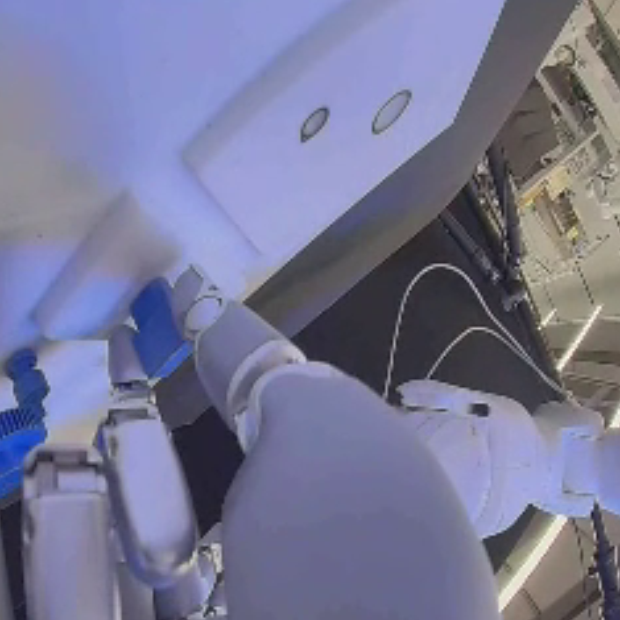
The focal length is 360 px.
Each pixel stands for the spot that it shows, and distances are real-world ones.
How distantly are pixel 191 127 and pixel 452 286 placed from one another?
0.70m

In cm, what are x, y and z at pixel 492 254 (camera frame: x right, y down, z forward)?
(37.8, -10.3, 71.8)

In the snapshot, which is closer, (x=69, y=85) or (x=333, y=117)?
(x=69, y=85)

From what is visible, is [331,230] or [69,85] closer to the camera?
[69,85]

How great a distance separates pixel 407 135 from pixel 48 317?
0.628 feet

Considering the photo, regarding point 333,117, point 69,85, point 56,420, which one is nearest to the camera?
point 69,85

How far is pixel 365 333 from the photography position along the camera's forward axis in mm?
700

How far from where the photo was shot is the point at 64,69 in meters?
0.05

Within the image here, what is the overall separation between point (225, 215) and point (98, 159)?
0.07m

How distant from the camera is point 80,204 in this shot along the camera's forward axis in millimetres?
82

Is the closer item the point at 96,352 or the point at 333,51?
the point at 333,51

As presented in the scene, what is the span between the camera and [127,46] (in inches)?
2.41

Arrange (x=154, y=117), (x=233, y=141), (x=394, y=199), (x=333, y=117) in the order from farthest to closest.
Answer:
(x=394, y=199), (x=333, y=117), (x=233, y=141), (x=154, y=117)

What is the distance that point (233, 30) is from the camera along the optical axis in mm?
79

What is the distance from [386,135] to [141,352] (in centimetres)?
14.2

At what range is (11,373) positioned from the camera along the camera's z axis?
3.96 inches

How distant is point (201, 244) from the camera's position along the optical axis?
14.5cm

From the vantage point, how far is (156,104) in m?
0.08

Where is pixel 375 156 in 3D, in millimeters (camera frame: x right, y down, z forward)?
(37, -66, 193)

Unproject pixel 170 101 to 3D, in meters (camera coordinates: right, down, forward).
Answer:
(-0.032, -0.044, 0.082)

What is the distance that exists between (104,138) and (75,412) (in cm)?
18.1

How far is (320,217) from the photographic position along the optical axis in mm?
220

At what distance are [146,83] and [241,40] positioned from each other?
0.085 ft
